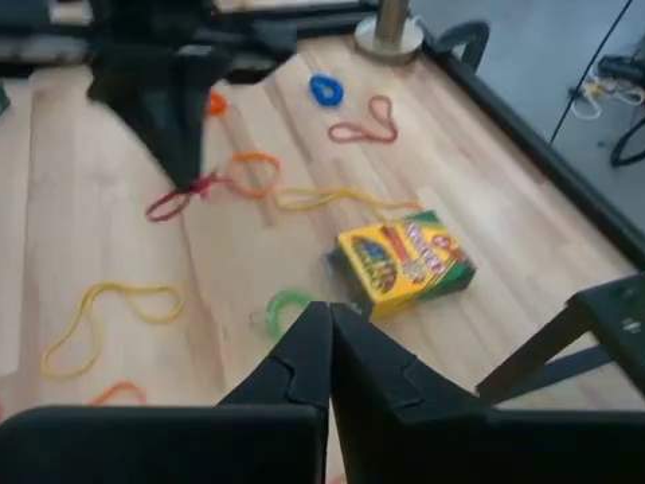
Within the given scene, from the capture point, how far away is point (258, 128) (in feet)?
1.622

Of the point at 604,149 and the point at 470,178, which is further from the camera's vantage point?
the point at 604,149

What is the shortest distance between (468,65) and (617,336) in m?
0.547

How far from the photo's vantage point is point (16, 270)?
0.344 m

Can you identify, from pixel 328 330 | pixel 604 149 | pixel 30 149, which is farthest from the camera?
pixel 604 149

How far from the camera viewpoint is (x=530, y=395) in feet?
1.081

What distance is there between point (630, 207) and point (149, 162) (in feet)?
6.193

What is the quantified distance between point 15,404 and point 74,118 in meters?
0.324

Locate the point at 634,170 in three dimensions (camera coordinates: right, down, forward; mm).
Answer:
(1305, -302, 1898)

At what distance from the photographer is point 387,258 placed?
0.363 metres

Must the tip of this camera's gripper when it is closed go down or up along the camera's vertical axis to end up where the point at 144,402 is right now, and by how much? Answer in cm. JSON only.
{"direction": "down", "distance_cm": 9.3}

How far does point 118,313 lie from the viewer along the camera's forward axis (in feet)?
1.088

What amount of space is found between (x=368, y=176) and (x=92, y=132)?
0.307 m

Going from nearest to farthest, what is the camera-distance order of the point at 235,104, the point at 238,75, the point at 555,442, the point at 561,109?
1. the point at 555,442
2. the point at 238,75
3. the point at 235,104
4. the point at 561,109

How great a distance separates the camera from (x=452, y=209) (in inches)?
17.55

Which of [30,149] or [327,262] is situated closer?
[327,262]

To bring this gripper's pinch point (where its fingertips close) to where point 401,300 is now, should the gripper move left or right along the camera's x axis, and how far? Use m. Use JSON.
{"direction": "right", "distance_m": 0.058}

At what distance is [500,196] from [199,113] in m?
0.337

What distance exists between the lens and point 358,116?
1.733 ft

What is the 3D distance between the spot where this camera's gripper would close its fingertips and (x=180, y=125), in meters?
0.178

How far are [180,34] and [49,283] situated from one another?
9.14 inches

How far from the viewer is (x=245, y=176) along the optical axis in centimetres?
44.3

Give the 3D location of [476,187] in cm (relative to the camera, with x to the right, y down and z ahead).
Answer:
(16.1, -5.8, 47.0)

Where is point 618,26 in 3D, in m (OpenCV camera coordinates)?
(1.833, -1.340, 2.809)

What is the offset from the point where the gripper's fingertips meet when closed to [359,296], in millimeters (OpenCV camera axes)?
(26, 25, 245)

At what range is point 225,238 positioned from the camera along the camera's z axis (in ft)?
1.281

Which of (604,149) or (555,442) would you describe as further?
(604,149)
